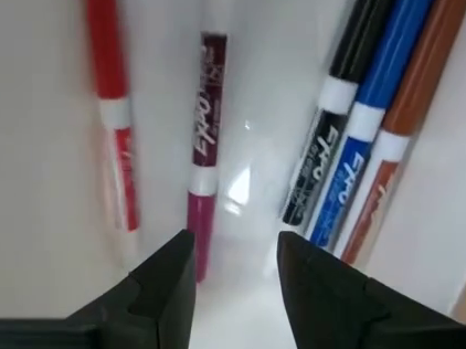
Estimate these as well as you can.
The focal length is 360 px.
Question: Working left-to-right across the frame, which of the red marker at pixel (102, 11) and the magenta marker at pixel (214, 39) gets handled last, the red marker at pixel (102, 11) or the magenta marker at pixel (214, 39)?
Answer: the magenta marker

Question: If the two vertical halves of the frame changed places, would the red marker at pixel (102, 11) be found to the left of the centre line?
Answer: no

